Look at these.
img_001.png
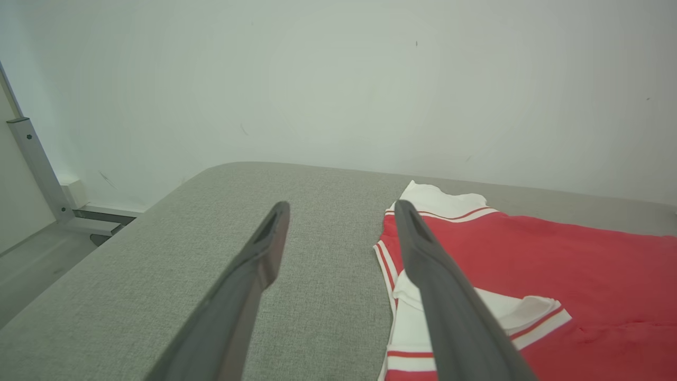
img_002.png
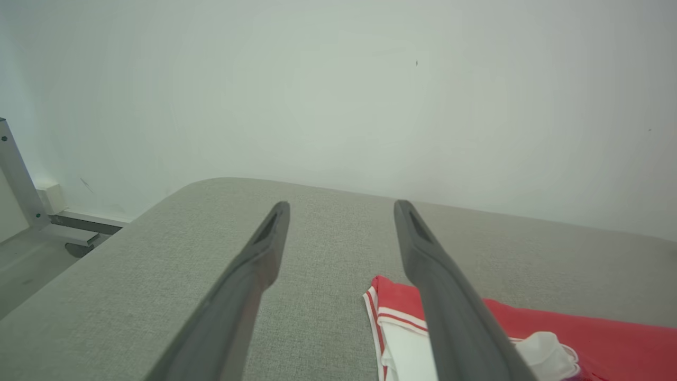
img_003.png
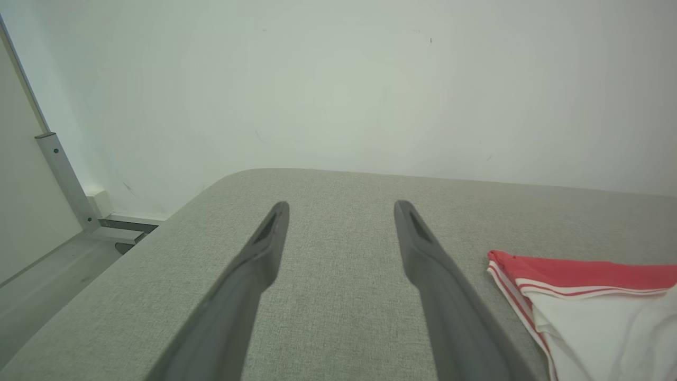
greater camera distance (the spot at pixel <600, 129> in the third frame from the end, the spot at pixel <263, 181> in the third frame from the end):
spot at pixel <600, 129> in the third frame from the end
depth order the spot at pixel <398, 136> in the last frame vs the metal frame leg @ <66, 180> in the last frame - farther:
metal frame leg @ <66, 180> in the last frame
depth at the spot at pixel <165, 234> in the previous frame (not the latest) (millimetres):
336
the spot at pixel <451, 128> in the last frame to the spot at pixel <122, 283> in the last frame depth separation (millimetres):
328
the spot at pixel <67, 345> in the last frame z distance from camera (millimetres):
210
